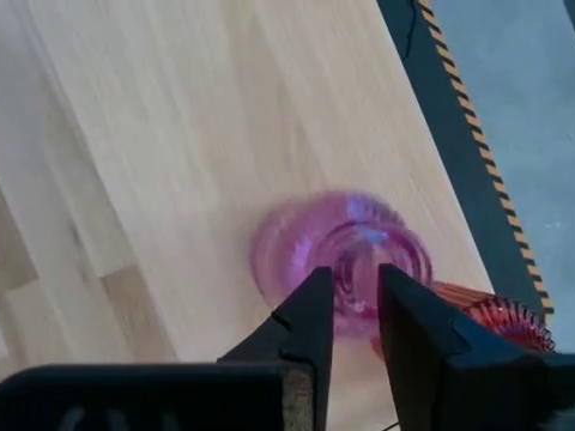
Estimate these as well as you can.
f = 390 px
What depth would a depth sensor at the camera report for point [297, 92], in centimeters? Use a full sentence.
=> The z-distance from the camera to point [297, 92] is 23.8 centimetres.
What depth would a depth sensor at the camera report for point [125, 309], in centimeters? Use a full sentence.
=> The z-distance from the camera to point [125, 309] is 36.2 centimetres.
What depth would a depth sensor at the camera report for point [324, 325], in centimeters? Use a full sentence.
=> The z-distance from the camera to point [324, 325] is 7.1 centimetres.
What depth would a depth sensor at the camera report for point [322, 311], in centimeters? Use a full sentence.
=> The z-distance from the camera to point [322, 311] is 7.6 centimetres.
